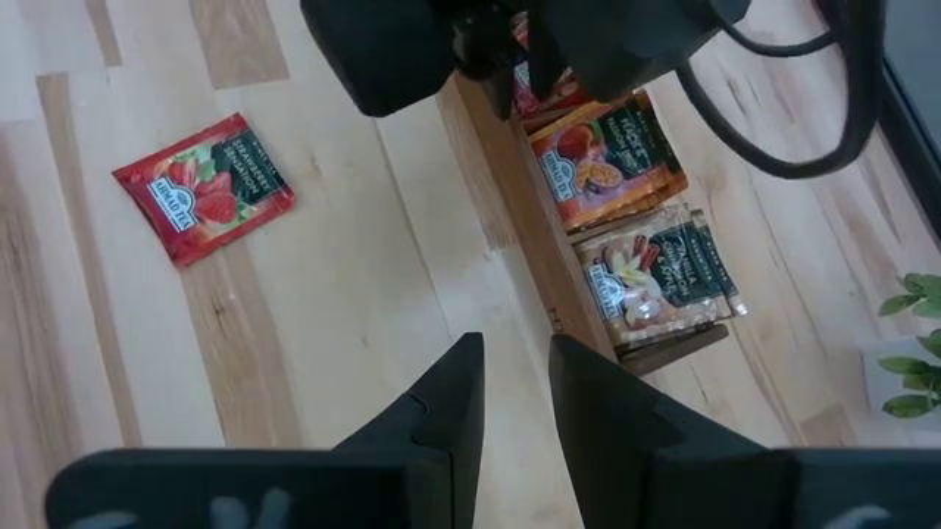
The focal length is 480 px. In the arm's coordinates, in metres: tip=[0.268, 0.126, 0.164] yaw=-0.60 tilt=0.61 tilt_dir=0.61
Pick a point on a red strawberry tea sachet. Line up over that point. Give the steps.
Red strawberry tea sachet: pixel (208, 188)
Going straight down, the gripper lands at: (416, 361)
Gap right in the picture ≈ -0.122 m
Gap up in the picture ≈ 0.095 m
Picture right, in the arm's axes = (cos(yaw), sin(yaw)) = (cos(-0.60), sin(-0.60)) = (0.825, -0.565)
Picture up, in the arm's axes = (-sin(yaw), cos(yaw)) = (0.565, 0.825)
Move = gap right × picture right + gap up × picture up = -0.122 × (0.825, -0.565) + 0.095 × (0.565, 0.825) = (-0.047, 0.147) m
New position = tip + move = (0.268, 0.126) + (-0.047, 0.147) = (0.221, 0.273) m
Distance to move = √((-0.047)² + 0.147²) = 0.154 m
Lined up already (within 0.02 m)? 0.154 ≥ 0.02, so no
